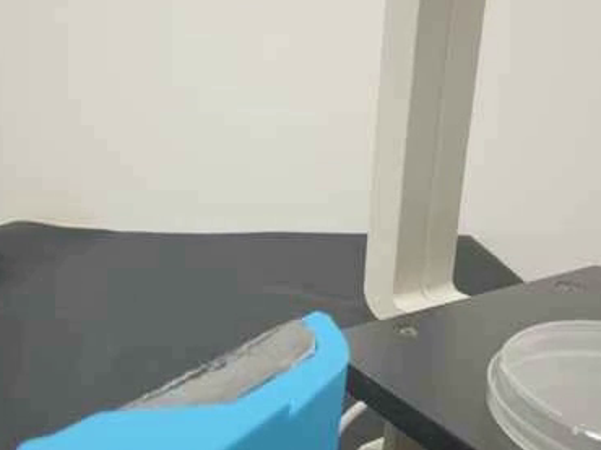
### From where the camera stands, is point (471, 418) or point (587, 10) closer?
Closer: point (471, 418)

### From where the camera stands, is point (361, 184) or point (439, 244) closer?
Closer: point (439, 244)

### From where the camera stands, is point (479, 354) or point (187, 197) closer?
Closer: point (479, 354)

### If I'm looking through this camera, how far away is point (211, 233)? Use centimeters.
Point (211, 233) sits about 102 centimeters away.

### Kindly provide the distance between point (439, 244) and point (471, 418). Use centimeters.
I get 14 centimeters.

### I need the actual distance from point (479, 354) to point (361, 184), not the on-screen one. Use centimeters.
They're about 76 centimeters apart.

